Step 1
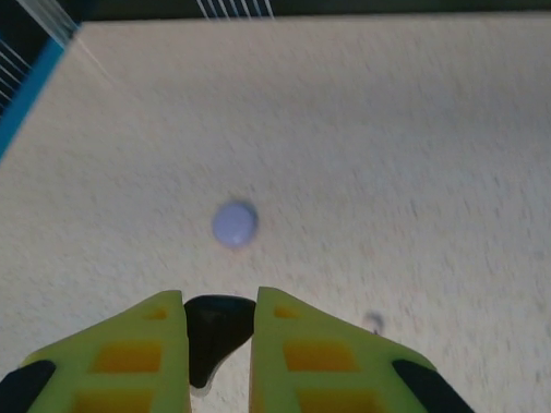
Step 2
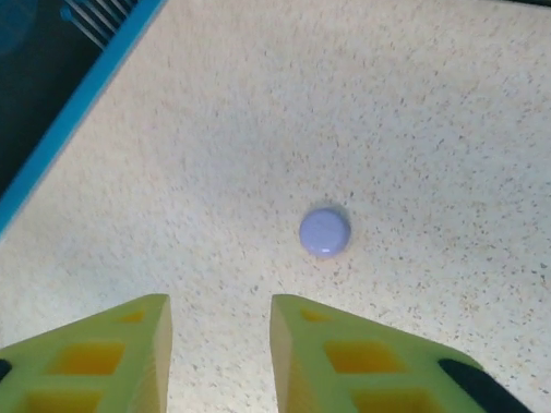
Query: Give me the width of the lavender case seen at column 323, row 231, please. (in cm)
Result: Approx. 5.0 cm.
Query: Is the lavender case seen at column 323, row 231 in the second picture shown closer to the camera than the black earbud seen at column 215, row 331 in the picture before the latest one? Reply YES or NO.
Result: NO.
